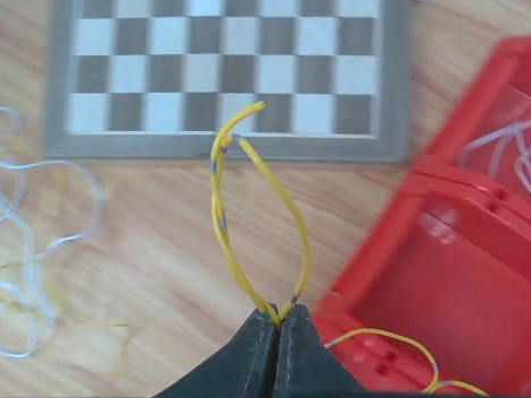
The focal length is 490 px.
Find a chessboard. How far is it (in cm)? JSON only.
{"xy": [167, 59], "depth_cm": 37.8}
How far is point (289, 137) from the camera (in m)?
0.367
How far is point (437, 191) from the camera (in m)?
0.320
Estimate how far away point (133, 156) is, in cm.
37.5
